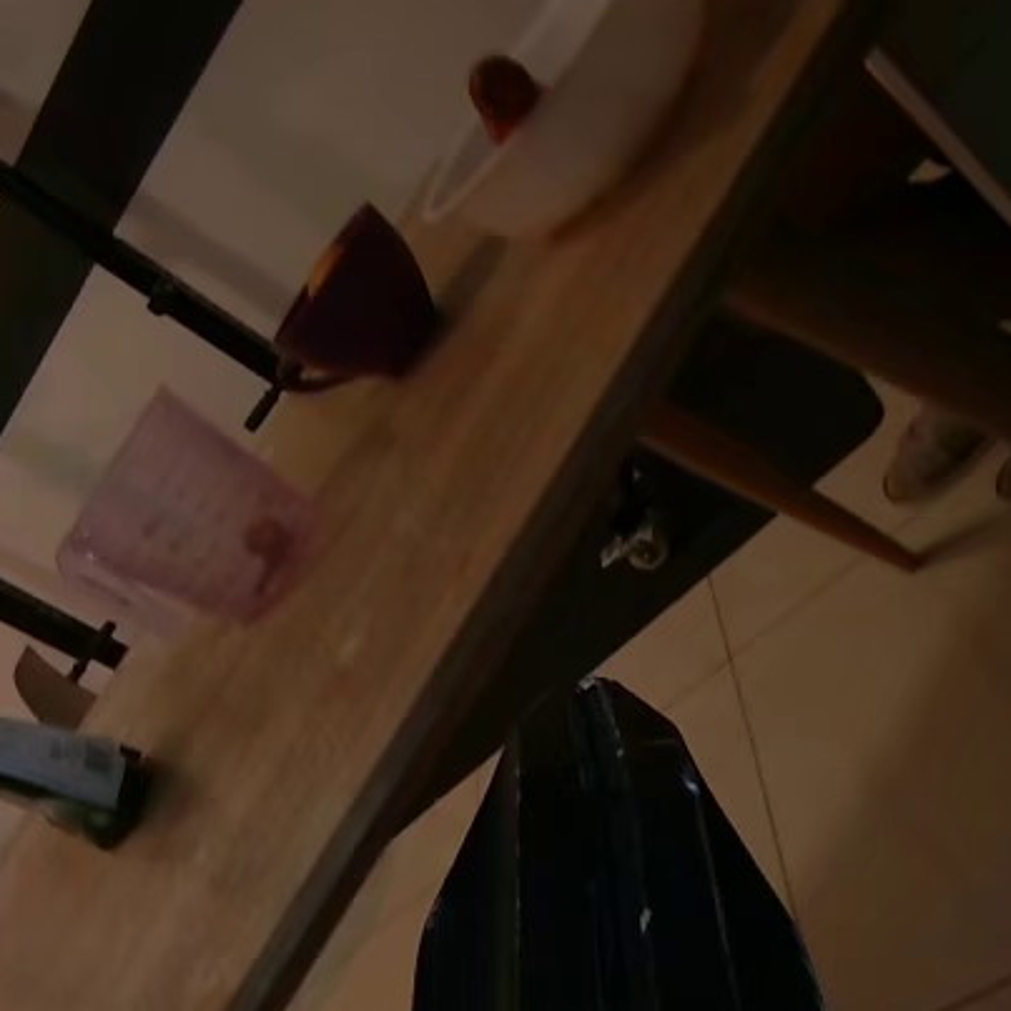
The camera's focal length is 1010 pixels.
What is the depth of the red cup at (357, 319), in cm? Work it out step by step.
Actual size ≈ 7.3 cm
Edge pixels: (320, 372), (410, 248)
Apparent size = √((410 - 320)² + (372 - 248)²) = 153 px
Depth = focal length × actual size / apparent size = 1010 × 7.3 / 153 = 48.2 cm
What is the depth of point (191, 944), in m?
0.372
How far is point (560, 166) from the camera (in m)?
0.358
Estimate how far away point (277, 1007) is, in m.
0.334
